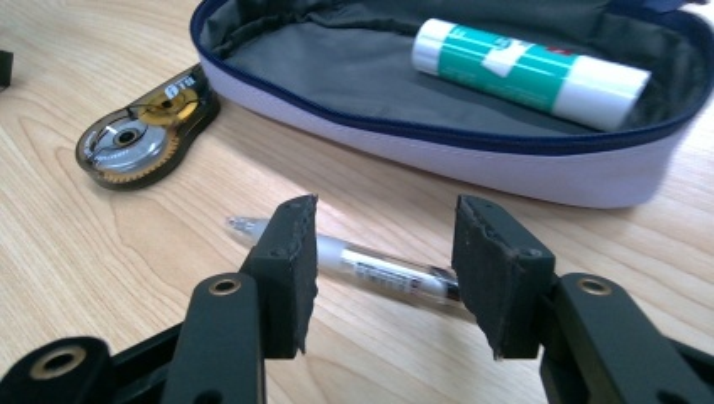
the green-and-white glue stick at (531, 74) how wide
(Unit: mm) No need to be exact. Return JSON.
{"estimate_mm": 25}
real length of the green-and-white glue stick at (531, 74) in mm? No need to be exact. Return JSON.
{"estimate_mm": 97}
Between the green-and-white glue stick at (531, 74) and the open grey fabric pencil case at (506, 159), which is further from where the shot was taken? Return JSON.
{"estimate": "green-and-white glue stick"}
I'd like to know the distance between the green-and-white glue stick at (531, 74) and the open grey fabric pencil case at (506, 159). (Unit: mm) No need to be exact. Return JSON.
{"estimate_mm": 57}
